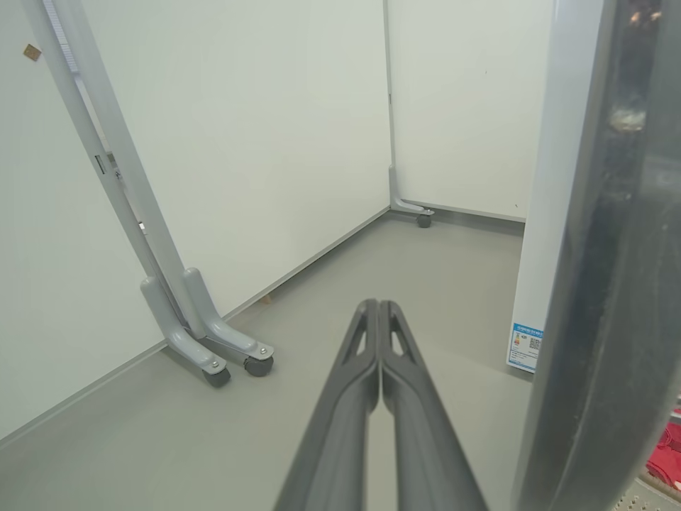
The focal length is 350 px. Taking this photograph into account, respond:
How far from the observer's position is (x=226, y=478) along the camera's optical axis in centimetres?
51.9

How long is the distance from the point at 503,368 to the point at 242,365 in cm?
53.5

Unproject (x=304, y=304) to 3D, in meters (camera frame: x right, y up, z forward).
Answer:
(-0.089, -0.125, 0.895)

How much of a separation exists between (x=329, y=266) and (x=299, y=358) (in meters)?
0.367

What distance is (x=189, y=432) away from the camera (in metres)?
0.589

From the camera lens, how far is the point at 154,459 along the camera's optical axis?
0.546 metres

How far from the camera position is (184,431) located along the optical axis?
58.9cm

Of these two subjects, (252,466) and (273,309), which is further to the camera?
(273,309)

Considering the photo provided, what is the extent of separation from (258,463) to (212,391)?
183 millimetres

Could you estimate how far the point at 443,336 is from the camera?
2.563 ft

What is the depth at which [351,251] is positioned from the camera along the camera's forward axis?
3.661 feet

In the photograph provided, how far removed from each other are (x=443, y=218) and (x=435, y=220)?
0.029 meters

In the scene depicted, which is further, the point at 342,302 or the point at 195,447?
the point at 342,302

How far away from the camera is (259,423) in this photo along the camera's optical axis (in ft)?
1.970

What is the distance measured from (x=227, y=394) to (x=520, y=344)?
0.562 m

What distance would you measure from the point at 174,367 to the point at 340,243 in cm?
59.1

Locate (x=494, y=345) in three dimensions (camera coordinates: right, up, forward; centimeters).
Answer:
(34.0, -19.9, 72.5)

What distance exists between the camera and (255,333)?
804 millimetres

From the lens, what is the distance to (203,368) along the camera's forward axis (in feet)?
2.225

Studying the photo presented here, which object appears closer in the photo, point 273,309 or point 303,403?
point 303,403

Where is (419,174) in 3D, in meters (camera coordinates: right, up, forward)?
(0.285, 0.289, 1.231)
